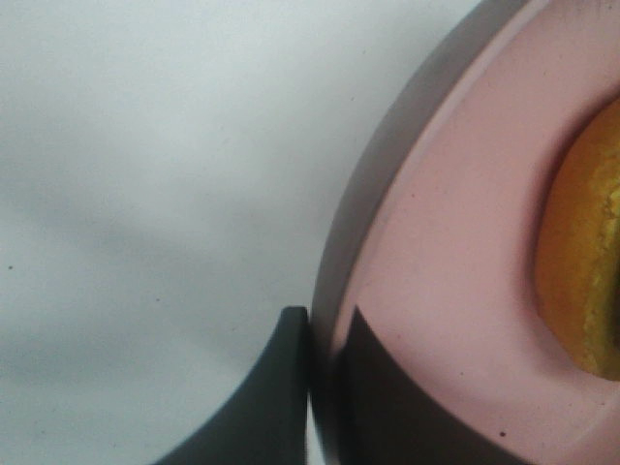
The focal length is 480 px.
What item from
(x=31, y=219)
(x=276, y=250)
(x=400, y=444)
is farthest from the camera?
(x=276, y=250)

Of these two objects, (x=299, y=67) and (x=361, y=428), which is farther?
(x=299, y=67)

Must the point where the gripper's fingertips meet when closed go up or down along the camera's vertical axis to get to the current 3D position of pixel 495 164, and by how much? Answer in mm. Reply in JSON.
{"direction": "up", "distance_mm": 44}

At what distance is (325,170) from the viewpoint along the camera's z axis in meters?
0.226

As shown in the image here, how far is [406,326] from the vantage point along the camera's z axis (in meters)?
0.123

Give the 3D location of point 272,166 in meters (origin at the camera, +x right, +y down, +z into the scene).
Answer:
(-0.017, -0.021, 0.214)

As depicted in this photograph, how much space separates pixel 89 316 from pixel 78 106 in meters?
0.089

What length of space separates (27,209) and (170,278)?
0.062 metres

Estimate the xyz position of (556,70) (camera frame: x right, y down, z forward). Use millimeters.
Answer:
(58, -34, 115)

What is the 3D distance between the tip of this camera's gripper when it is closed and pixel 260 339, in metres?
0.132

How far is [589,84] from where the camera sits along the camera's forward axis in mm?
124

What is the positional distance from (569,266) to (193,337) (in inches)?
6.48

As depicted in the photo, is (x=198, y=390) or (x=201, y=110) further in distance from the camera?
(x=198, y=390)

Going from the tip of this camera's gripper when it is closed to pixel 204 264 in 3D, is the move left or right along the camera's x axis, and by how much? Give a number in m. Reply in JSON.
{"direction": "left", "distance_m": 0.047}

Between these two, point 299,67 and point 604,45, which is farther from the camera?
point 299,67

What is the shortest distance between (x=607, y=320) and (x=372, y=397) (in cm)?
8.9

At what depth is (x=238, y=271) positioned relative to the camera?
0.226 meters

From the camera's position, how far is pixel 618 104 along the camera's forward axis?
0.430 feet

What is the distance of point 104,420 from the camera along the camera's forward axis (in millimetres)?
228

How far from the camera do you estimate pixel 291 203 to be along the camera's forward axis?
0.737 ft

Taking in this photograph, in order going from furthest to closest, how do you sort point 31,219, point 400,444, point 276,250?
point 276,250 > point 31,219 > point 400,444

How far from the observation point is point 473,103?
4.26 inches

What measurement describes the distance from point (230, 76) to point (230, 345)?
0.128m

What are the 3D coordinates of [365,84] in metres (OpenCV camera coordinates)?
(0.025, -0.059, 0.221)

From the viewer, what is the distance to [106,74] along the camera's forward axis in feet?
0.580

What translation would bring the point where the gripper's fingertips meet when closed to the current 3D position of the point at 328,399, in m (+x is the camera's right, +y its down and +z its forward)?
(0.003, 0.004, -0.027)

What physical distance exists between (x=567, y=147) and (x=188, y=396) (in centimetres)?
20.0
